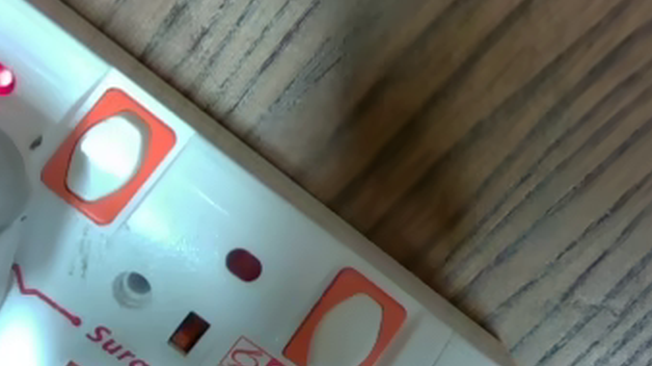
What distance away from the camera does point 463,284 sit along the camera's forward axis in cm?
13.8

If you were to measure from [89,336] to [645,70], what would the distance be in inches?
4.79

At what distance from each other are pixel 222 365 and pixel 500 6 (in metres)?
0.089

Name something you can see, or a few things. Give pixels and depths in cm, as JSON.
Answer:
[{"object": "orange-rimmed switch", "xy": [107, 156], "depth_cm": 11.3}]

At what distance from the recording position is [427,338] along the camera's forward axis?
0.119 meters

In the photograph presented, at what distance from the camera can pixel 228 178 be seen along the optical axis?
116 mm

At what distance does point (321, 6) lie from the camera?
0.128 meters

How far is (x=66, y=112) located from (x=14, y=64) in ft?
0.040

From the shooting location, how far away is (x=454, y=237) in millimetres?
136

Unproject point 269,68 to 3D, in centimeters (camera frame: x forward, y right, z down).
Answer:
(13.1, -1.2, -2.4)

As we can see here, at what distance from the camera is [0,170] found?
0.091 meters

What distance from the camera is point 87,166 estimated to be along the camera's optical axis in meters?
0.112

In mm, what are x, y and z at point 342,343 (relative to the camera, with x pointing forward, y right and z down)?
(117, 3, 30)

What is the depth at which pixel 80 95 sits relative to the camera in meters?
0.113

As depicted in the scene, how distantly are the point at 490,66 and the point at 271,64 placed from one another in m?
0.045

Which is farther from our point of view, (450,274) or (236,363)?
(450,274)

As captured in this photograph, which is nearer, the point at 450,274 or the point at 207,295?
the point at 207,295
